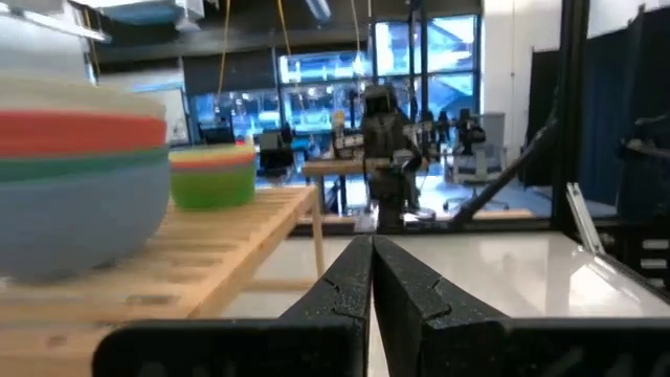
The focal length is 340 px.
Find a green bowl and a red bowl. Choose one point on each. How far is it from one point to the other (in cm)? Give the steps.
Green bowl: pixel (19, 169), depth ≈ 19.1 cm
Red bowl: pixel (40, 132), depth ≈ 19.2 cm
Gap across the image ≈ 2.4 cm
Depth gap = 19.2 - 19.1 = 0.1 cm
Total distance = √(gap across the image² + depth gap²) = √(2.4² + 0.1²) = 2.4 cm
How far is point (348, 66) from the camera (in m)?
4.688
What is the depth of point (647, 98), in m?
2.719
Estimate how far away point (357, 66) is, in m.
4.691
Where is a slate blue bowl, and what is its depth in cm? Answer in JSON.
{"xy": [82, 219], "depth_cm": 21.8}
